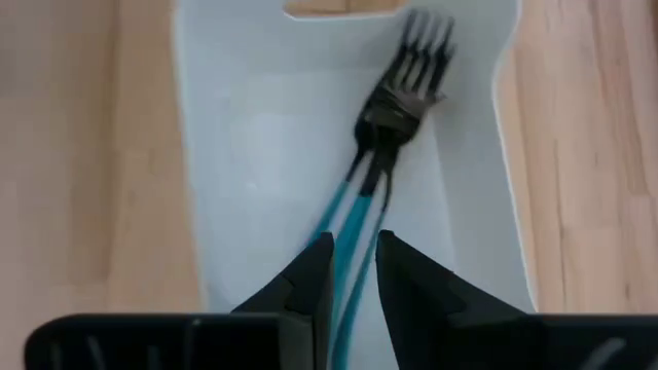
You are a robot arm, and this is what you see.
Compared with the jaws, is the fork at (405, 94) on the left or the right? For the fork at (405, 94), it's right.
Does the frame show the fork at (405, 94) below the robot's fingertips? No.
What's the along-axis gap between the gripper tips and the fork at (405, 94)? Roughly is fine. The fork at (405, 94) is 3 in ahead.
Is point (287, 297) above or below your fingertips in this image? Point (287, 297) appears below the fingertips in the image.
